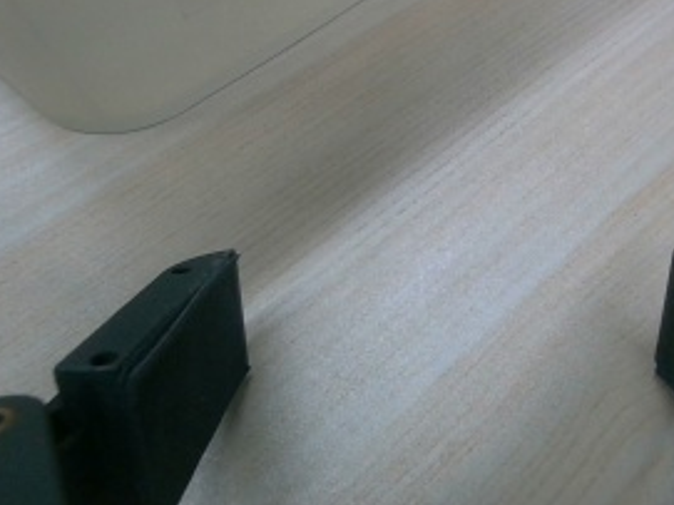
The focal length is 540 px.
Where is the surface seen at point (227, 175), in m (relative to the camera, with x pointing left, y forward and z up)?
(0.025, 0.129, 0.018)

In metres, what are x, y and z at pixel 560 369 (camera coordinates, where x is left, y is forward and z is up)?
(-0.043, 0.099, -0.023)

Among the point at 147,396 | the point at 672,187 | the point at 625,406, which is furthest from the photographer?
the point at 672,187

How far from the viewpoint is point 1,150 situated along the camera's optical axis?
0.140 meters

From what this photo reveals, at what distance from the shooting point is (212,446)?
0.101m

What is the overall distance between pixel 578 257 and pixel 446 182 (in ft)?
0.111

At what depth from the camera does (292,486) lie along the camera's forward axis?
9.6 cm

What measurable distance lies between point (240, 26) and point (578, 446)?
0.375ft

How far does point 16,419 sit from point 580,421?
0.086 m

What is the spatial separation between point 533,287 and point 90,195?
0.100 metres

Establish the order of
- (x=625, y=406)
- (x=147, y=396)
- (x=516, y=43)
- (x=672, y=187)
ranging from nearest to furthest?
(x=147, y=396), (x=625, y=406), (x=672, y=187), (x=516, y=43)

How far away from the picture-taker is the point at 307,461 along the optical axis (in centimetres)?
9.8

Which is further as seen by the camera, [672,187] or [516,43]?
[516,43]

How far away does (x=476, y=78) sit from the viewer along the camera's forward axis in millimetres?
137

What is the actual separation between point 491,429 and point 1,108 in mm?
140

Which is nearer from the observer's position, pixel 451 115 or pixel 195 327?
pixel 195 327

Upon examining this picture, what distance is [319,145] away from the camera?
131 millimetres

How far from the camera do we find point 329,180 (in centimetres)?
12.6

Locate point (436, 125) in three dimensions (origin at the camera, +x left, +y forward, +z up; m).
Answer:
(-0.025, 0.131, 0.031)

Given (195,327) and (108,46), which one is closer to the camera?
(195,327)

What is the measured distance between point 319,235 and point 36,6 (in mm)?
67

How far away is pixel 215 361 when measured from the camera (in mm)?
81

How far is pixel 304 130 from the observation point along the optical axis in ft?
0.439
